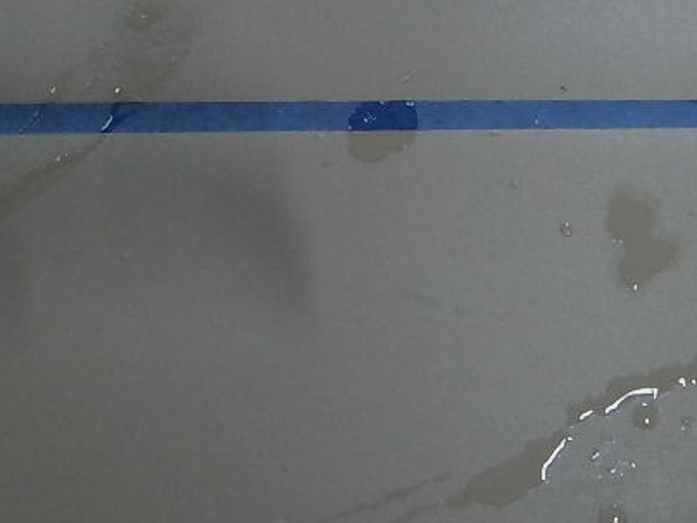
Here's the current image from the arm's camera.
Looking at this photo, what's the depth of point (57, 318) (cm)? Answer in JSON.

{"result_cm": 26.7}

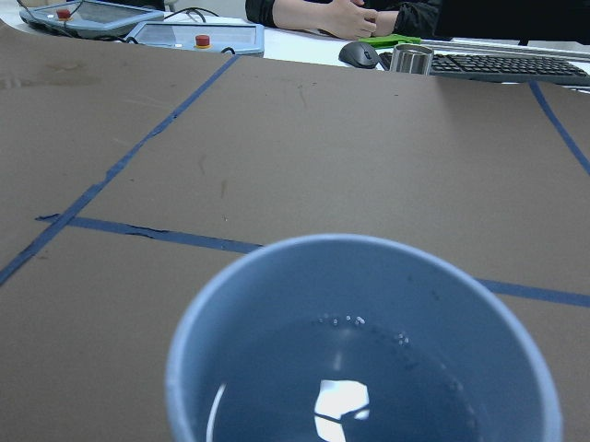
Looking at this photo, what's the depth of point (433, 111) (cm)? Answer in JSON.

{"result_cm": 47.6}

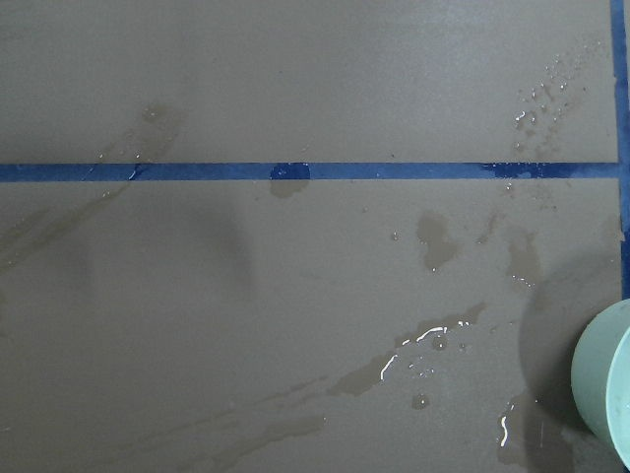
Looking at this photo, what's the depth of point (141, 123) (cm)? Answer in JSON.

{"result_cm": 26.0}

